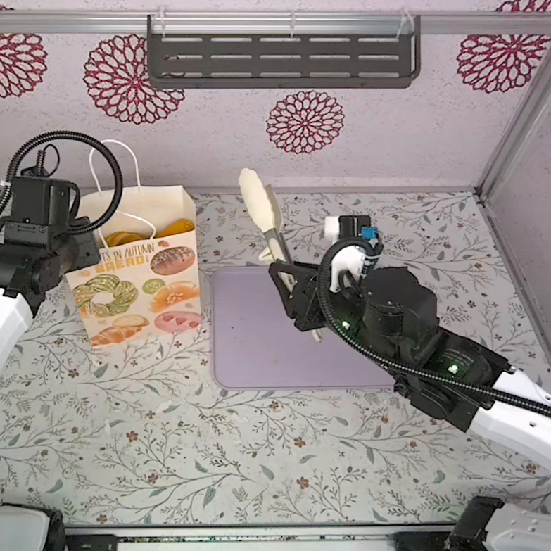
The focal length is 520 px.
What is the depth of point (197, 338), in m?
1.00
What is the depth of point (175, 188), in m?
0.88
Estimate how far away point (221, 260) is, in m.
1.11
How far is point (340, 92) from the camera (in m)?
1.09
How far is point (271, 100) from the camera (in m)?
1.10
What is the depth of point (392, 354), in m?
0.55
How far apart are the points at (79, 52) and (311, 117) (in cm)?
50.0
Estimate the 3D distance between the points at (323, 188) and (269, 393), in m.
0.56
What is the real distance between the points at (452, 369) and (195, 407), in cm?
49.9
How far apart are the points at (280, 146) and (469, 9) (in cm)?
45.2
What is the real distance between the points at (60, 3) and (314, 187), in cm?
69.1
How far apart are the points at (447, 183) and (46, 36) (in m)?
0.96
